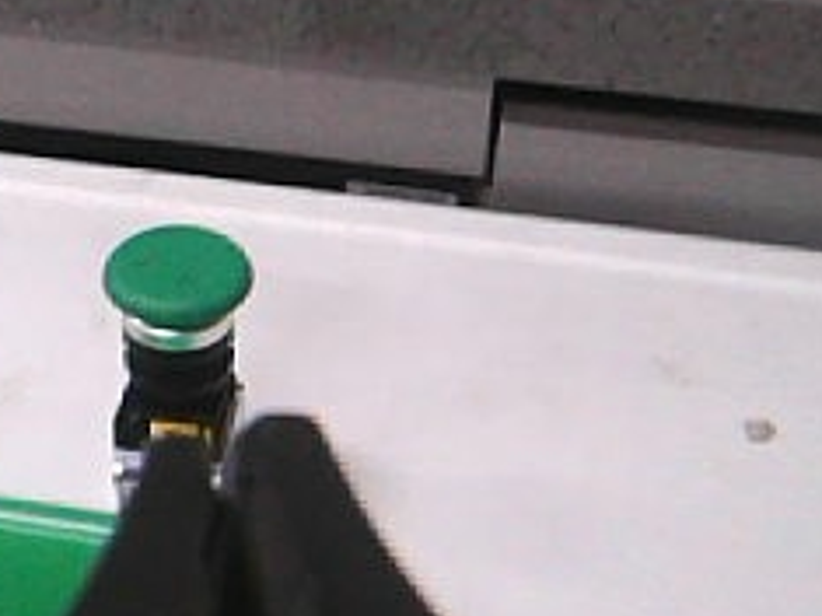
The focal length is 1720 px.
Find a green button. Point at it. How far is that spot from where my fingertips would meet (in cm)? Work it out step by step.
Where the fingertips would meet: at (260, 558), depth ≈ 11.7 cm
Green button: at (176, 274), depth ≈ 43.6 cm
Ahead = object depth − fingertip depth = 43.6 − 11.7 = 31.9 cm
Right of the fingertips ≈ -1.3 cm
Down from the fingertips ≈ 1.6 cm
Total distance = √(ahead² + right² + down²) = √(31.9² + (-1.3)² + 1.6²) = 32.0 cm
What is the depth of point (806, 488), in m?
0.481
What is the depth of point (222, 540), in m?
0.095
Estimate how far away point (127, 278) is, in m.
0.435
